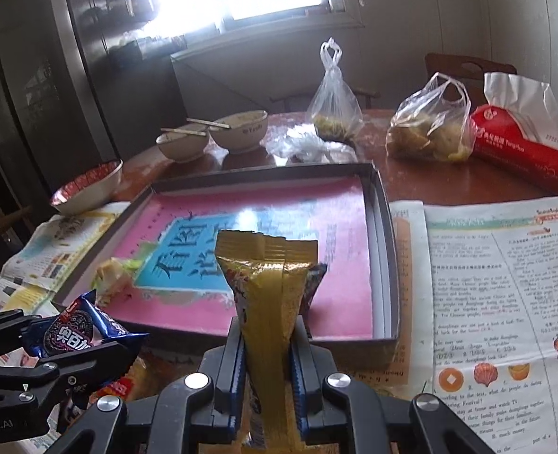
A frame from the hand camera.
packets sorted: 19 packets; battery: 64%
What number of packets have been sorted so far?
19 packets
Tell me the distance from the camera to the point at column 193, row 366. A rough figure will do.
19cm
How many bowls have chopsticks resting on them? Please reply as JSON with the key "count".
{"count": 2}
What's the distance to the point at column 65, row 125 from the camera position? A rough figure will do.
80cm
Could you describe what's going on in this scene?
A black gripper holds a shiny gold packet in front of a shallow open box on a table partly covered with newspaper. Another gripper at the left has a dark blue wrapper by it, and bowls, chopsticks and plastic bags sit farther back. Bright light comes in through a window behind the table.
distance camera the point at column 38, row 306
A rough figure will do.
27cm
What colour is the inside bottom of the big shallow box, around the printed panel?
Pink
Is the point at column 410, row 326 set back farther from the camera than the yellow snack packet near column 267, row 297? (yes/no)
Yes
